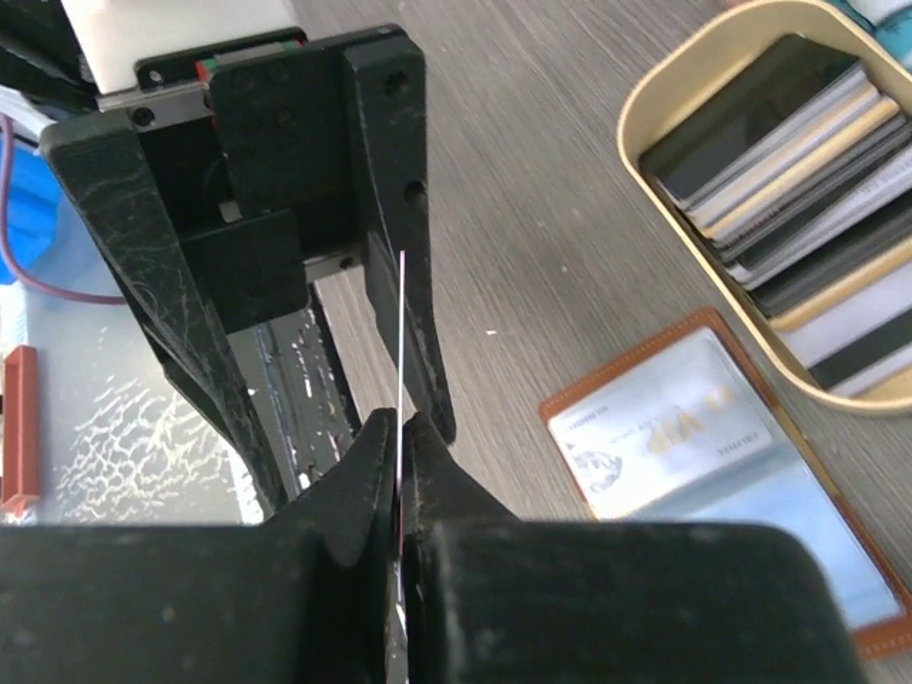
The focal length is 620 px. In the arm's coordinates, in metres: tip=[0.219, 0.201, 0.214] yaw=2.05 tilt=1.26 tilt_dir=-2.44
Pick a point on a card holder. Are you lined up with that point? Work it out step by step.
Card holder: pixel (894, 634)
Going straight down, the gripper lands at: (632, 485)
Error right in the image ≈ 0.092 m
Error up in the image ≈ -0.062 m
Image right, in the arm's axes = (cos(yaw), sin(yaw)) = (cos(2.05), sin(2.05)) = (-0.461, 0.887)
Image up, in the arm's axes = (-sin(yaw), cos(yaw)) = (-0.887, -0.461)
Move = error right × image right + error up × image up = 0.092 × (-0.461, 0.887) + (-0.062) × (-0.887, -0.461) = (0.013, 0.110) m
Target = tip + move = (0.219, 0.201) + (0.013, 0.110) = (0.232, 0.311) m
Distance to move = √(0.013² + 0.110²) = 0.111 m
Lined up (within 0.02 m)? 0.111 ≥ 0.02, so no
